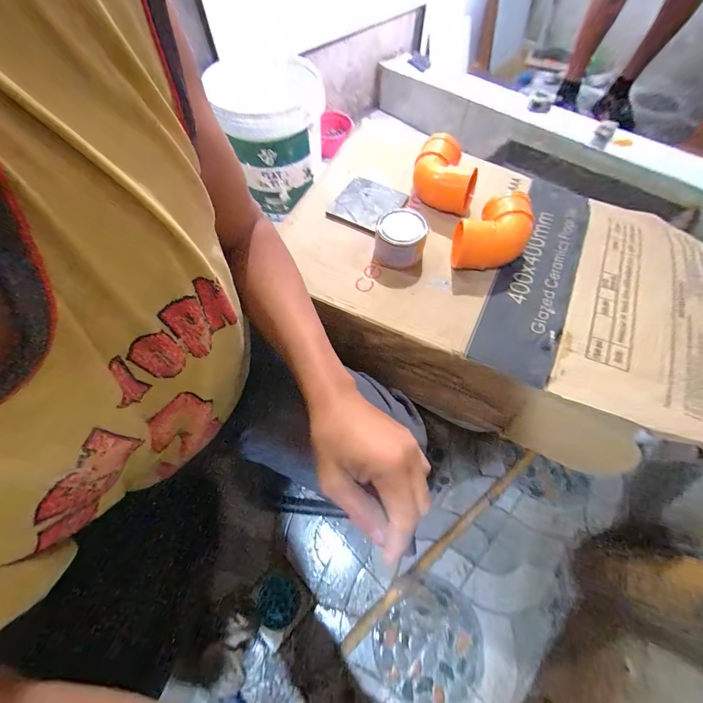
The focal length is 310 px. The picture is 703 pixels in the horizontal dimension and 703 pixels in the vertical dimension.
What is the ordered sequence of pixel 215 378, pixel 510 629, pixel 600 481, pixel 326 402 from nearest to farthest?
1. pixel 326 402
2. pixel 215 378
3. pixel 510 629
4. pixel 600 481

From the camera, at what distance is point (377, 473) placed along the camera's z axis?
0.753 ft

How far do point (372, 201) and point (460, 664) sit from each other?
2.433 ft

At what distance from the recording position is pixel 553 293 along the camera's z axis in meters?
0.400

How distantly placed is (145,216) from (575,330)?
0.433 meters

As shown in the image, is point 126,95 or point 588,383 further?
point 588,383

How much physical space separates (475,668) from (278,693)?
12.04 inches

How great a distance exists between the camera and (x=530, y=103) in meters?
1.042

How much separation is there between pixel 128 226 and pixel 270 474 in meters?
0.539

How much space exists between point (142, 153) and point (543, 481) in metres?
0.748

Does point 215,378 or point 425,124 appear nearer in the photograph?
point 215,378

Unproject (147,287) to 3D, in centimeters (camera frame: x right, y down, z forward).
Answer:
(-12.1, -3.8, 18.2)

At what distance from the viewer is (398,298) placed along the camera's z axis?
1.343ft

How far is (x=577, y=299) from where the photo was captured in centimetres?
39.7

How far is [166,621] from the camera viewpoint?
46.7 centimetres

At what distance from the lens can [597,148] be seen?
0.932m

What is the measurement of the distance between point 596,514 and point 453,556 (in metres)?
0.281

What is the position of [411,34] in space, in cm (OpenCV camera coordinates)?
(25.5, -135.6, 131.9)

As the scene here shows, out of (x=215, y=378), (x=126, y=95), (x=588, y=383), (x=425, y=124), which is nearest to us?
(x=126, y=95)

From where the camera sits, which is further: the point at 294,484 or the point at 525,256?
the point at 294,484

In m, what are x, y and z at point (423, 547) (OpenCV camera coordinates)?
(0.130, 0.356, 0.560)

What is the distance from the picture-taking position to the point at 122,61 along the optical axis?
0.144 meters

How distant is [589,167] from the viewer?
956 millimetres
